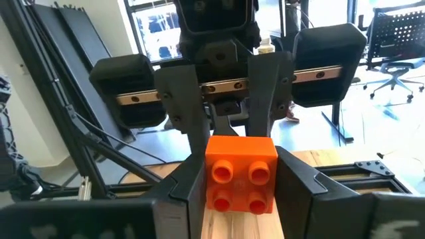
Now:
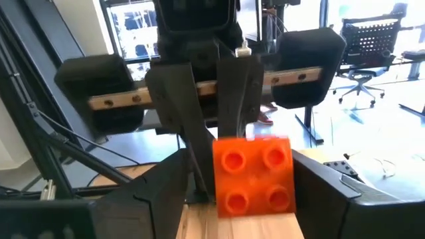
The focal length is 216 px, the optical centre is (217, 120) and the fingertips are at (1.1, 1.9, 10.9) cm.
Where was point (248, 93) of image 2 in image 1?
[277, 90]
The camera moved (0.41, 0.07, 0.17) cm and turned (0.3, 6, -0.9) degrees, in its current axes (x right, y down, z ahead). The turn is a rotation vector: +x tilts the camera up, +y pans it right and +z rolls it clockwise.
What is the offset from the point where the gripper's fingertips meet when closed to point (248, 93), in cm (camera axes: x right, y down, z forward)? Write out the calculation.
Same point in image 1: (277, 90)
Lens distortion: small
Corrected for the turn = (277, 90) rotated by (-0.3, -6, 0.9) degrees = (254, 93)
Disparity in x = 254 - 248 = 6 px, too small to triangulate
Depth ≈ 14.1 cm
Right of the camera = (x - centre x) * depth / focal length = (248 - 217) * 14.1 / 216 = 2.0 cm
Down from the camera = (y - centre y) * depth / focal length = (93 - 120) * 14.1 / 216 = -1.8 cm
Offset = (right, down, depth) - fingertips = (2.0, -1.8, 14.1) - (1.1, 1.9, 10.9) = (0.9, -3.7, 3.2) cm
Between the fingers? no
